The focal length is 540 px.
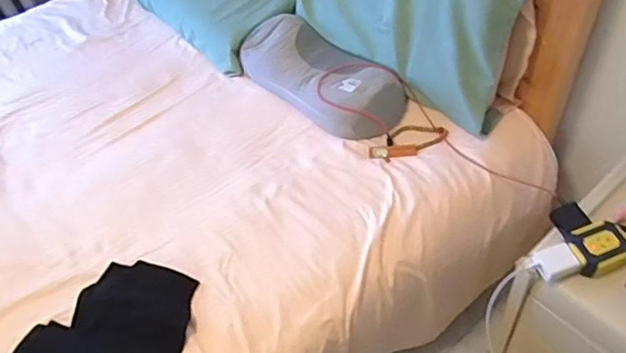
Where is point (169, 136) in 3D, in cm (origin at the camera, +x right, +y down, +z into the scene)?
(-36.0, -10.2, 137.2)

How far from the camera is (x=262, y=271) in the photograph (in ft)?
3.562

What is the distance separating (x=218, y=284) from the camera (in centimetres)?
107.9

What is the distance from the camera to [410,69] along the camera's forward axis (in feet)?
4.165

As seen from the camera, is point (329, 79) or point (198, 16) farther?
point (198, 16)

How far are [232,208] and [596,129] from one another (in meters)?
0.883

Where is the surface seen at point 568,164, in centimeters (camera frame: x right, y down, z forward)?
(65.6, -3.1, 135.0)

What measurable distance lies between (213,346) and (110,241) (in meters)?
0.367

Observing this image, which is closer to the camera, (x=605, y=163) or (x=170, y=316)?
(x=170, y=316)

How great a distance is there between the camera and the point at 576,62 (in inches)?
42.68

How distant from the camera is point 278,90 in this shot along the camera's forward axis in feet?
4.630

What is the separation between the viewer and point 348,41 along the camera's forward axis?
4.568 ft

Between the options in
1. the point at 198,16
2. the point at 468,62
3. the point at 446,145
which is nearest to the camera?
the point at 468,62

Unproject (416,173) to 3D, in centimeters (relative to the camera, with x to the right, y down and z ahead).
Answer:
(23.0, -0.6, 118.2)

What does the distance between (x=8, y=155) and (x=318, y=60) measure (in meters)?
0.847

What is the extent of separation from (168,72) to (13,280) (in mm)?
685

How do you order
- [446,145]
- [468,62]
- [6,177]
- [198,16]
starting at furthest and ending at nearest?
[198,16] → [6,177] → [446,145] → [468,62]

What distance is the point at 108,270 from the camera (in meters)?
1.141

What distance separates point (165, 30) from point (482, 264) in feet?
3.799

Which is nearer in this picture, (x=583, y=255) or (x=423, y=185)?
(x=583, y=255)

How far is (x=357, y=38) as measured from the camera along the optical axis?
4.454ft

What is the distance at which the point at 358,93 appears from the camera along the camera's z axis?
123.8 centimetres

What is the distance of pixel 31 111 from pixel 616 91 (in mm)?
1505
